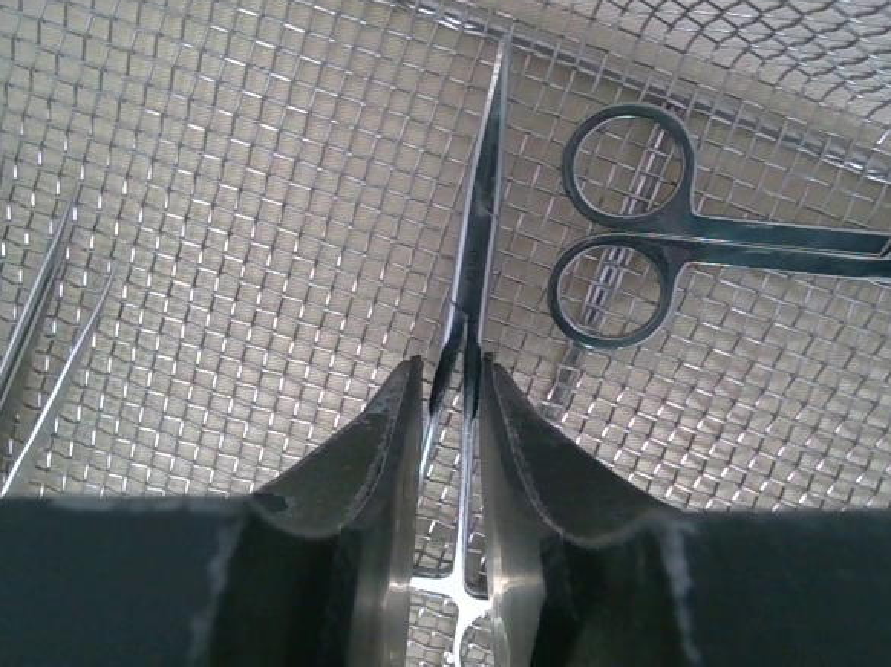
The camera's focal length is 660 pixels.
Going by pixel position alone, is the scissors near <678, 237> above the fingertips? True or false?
true
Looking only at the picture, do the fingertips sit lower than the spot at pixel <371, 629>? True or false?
false
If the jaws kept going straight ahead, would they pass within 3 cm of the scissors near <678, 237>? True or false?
false
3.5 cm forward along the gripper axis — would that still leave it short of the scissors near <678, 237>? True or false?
false
